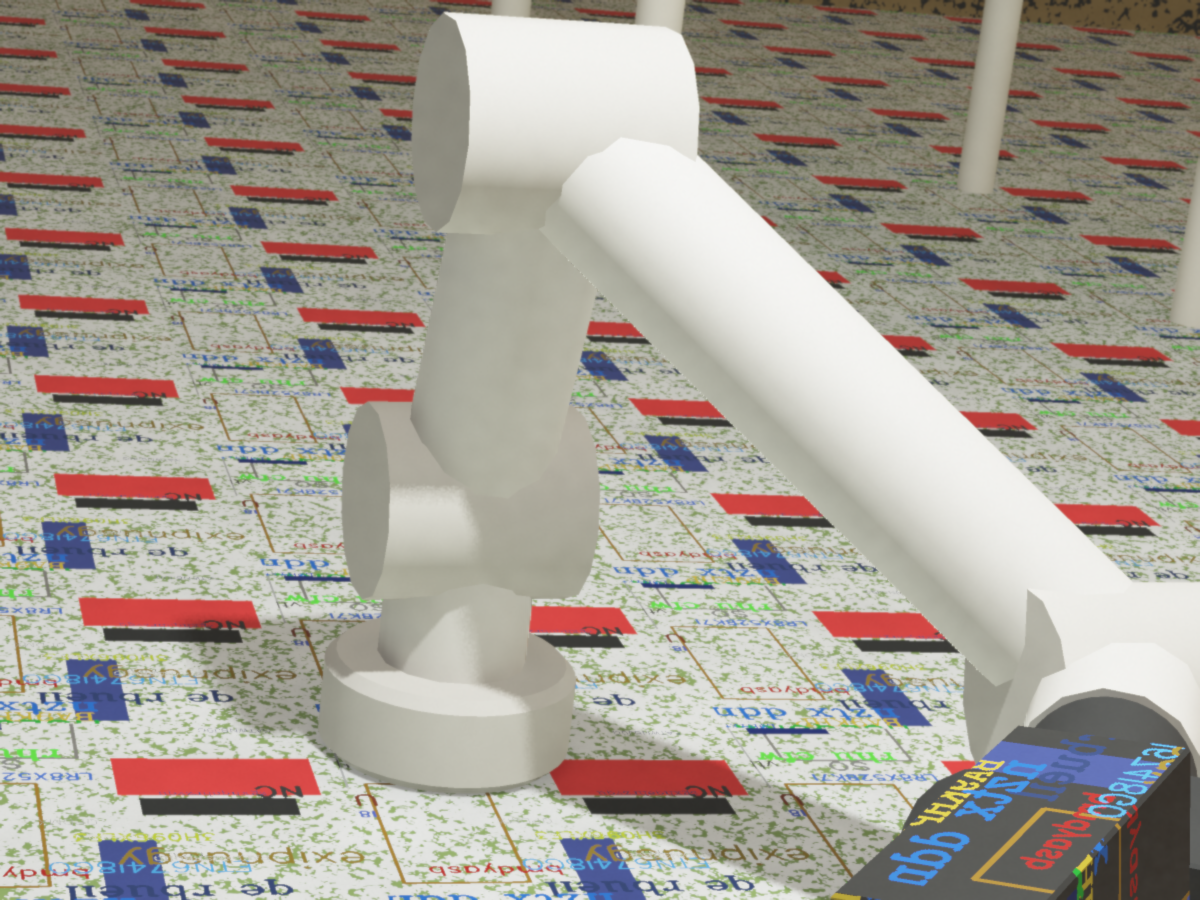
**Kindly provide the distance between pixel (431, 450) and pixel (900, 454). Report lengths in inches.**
About 7.1 inches

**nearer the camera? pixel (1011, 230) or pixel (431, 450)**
Pixel (431, 450)

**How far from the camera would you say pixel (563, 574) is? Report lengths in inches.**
About 38.0 inches

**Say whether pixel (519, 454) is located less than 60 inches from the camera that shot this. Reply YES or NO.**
YES

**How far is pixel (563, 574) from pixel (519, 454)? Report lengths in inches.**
About 2.1 inches

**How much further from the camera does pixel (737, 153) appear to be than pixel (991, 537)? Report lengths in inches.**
About 52.6 inches

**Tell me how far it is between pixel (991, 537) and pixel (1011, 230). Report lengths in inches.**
About 47.2 inches

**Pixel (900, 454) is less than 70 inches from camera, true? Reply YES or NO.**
YES

